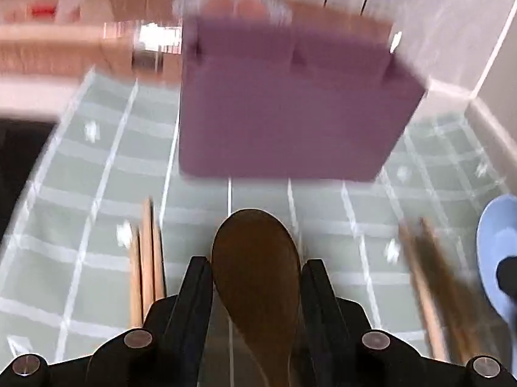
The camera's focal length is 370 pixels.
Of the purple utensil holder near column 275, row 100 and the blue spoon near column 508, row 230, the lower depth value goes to the blue spoon.
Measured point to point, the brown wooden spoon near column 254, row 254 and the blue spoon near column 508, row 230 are 13.4 cm apart.
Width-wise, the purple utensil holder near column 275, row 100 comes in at 12.9 cm.
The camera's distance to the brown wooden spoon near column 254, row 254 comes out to 14.0 cm.
